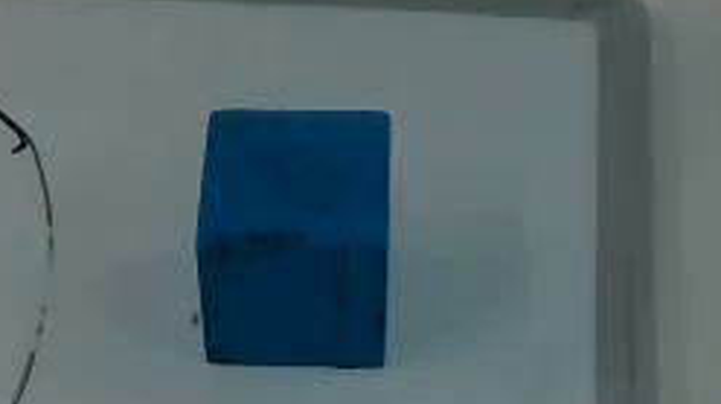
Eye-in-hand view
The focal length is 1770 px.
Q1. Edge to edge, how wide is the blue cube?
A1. I'd put it at 4.8 cm.

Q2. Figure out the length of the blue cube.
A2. It's about 6.7 cm long.

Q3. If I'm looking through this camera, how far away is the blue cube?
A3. Looks like 43.8 cm.

